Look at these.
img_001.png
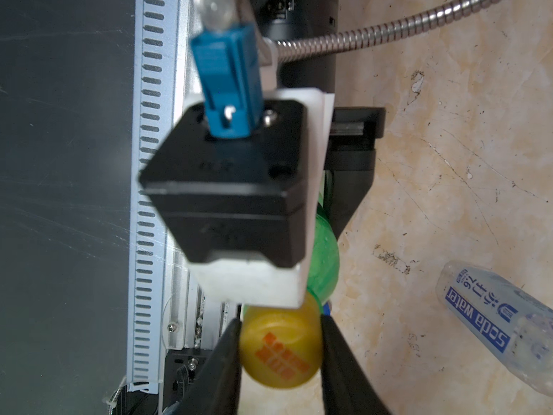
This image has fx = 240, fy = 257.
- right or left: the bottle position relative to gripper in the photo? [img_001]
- Right.
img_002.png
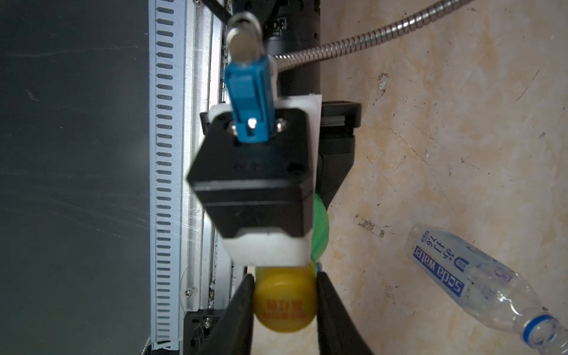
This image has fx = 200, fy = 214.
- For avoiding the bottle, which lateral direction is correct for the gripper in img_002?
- Left.
